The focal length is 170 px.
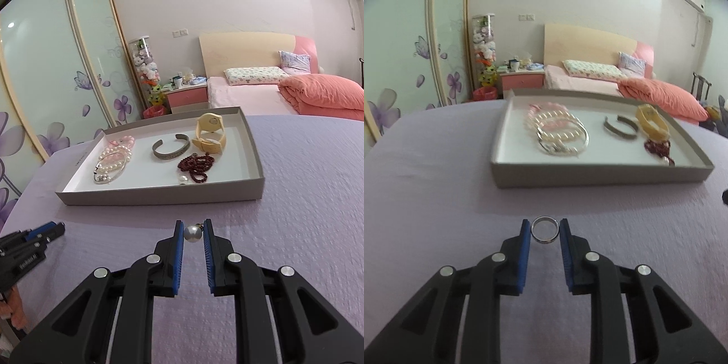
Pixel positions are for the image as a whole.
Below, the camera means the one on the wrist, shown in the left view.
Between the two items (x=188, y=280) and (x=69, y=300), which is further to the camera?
(x=188, y=280)

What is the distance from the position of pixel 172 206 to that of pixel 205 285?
10.4cm

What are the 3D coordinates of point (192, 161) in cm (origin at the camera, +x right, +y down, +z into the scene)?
(1.5, -3.1, 25.2)

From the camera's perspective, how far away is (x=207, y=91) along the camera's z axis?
1.65 metres

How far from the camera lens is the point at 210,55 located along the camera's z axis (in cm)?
157.5

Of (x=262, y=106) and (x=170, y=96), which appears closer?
(x=262, y=106)

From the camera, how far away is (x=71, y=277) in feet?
0.54

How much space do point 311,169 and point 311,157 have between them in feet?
0.10

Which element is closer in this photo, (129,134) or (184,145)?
(184,145)

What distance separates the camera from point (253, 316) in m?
0.04

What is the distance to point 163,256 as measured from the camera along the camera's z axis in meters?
0.08

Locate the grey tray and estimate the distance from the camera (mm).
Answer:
(163, 199), 206 mm

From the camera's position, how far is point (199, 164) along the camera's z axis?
24.5cm

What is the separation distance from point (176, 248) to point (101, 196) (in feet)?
0.58

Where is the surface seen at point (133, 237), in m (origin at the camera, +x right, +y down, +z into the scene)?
(-0.059, 0.066, 0.193)

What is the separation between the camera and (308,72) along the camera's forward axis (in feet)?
4.26

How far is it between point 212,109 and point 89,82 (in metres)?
1.38

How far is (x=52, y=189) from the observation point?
33.2 centimetres
